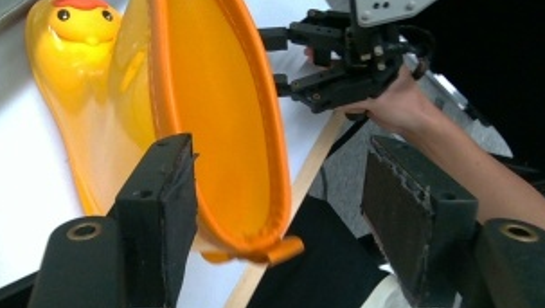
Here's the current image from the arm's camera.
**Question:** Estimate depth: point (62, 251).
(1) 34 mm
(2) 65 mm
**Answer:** 2

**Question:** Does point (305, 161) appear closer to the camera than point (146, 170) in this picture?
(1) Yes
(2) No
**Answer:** 2

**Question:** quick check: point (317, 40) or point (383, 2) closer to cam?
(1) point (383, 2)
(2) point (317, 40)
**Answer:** 1

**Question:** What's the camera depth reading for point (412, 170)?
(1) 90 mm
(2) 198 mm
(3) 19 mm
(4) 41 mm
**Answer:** 1

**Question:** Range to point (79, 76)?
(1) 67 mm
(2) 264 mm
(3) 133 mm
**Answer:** 2

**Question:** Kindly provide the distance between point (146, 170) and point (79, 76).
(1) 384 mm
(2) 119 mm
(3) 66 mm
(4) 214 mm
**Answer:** 4

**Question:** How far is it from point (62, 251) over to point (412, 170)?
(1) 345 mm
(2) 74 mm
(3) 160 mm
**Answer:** 2

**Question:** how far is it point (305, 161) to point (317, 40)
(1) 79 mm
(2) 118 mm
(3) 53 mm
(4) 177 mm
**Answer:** 2

